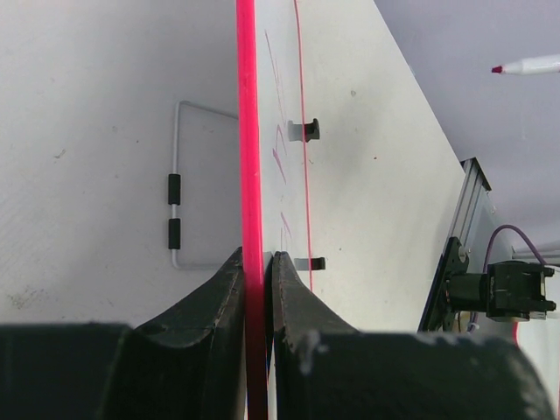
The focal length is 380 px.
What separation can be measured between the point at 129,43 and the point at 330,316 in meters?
0.322

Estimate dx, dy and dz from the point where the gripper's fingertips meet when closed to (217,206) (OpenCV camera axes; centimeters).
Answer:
(-5.2, -2.2, 21.0)

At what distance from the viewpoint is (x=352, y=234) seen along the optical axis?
1.620ft

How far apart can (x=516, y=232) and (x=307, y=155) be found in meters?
0.670

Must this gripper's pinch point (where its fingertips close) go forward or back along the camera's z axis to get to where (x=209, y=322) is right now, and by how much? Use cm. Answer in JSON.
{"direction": "back", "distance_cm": 7.1}

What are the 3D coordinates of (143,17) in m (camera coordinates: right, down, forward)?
(-0.121, -0.170, 0.331)

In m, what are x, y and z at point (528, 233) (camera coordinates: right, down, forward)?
(0.568, 0.053, 0.863)

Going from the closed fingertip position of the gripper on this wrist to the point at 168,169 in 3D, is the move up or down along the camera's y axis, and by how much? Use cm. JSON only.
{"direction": "up", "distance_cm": 5.4}

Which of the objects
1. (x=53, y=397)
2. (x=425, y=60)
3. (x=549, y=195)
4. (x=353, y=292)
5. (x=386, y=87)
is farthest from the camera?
(x=549, y=195)

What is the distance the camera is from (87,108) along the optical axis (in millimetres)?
289

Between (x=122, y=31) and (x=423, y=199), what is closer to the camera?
(x=122, y=31)

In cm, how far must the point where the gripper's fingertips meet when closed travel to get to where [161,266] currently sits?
19.0

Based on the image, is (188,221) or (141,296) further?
(188,221)

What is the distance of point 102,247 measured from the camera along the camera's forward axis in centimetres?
28.4

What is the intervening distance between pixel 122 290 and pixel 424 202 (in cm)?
51.3

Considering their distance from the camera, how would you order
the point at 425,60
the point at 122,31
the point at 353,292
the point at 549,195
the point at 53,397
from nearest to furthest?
the point at 53,397, the point at 122,31, the point at 353,292, the point at 425,60, the point at 549,195

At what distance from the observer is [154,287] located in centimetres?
30.7

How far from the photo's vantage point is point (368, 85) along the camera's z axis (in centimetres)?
56.7

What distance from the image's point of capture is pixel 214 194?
14.12 inches

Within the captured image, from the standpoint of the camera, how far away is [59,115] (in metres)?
0.275

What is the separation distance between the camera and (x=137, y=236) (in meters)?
0.303

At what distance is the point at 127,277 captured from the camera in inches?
11.54

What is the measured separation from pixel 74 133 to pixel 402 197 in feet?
1.525

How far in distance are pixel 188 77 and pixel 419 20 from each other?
480 millimetres

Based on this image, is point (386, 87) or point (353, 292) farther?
point (386, 87)

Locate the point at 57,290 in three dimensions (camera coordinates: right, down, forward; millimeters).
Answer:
(-155, 57, 259)

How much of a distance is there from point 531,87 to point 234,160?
1.842 feet
